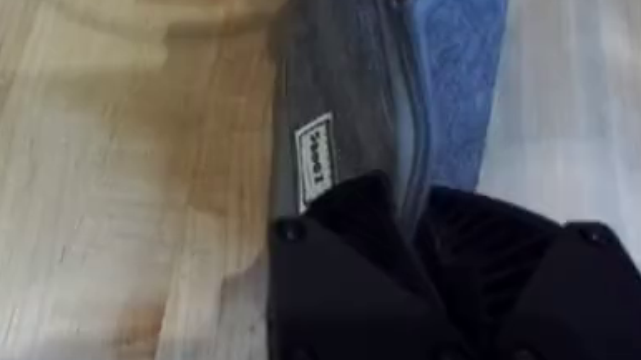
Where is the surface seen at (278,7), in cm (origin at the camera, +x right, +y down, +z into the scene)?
(-2.3, -9.3, 32.2)

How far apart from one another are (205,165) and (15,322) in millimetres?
106

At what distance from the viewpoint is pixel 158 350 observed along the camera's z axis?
24.8 centimetres

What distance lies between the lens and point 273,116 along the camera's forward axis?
298 mm

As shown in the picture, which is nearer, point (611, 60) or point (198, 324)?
point (198, 324)

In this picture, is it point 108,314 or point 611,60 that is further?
point 611,60

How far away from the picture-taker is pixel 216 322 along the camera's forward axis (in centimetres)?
25.7

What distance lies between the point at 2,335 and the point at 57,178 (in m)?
0.07

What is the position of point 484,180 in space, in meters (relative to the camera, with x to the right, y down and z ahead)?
(0.080, 0.000, 0.310)

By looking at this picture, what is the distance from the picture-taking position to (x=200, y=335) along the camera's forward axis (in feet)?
0.83

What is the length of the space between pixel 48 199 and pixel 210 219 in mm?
73

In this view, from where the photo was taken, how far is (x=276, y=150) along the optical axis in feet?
0.95

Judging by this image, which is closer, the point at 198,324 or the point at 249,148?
the point at 198,324

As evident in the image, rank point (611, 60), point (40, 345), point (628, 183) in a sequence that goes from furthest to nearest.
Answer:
point (611, 60), point (628, 183), point (40, 345)

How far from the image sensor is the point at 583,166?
0.32 metres

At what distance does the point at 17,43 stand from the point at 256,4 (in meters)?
0.12

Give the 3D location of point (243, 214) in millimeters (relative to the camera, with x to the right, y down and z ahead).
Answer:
(-36, 16, 276)

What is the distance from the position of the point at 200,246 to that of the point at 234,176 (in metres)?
0.04

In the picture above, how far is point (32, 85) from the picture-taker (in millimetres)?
278

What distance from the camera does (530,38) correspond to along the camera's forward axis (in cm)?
34.8

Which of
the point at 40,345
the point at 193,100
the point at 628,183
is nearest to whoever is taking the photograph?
the point at 40,345

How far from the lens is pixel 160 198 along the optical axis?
0.27m

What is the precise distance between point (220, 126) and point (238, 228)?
0.05 meters
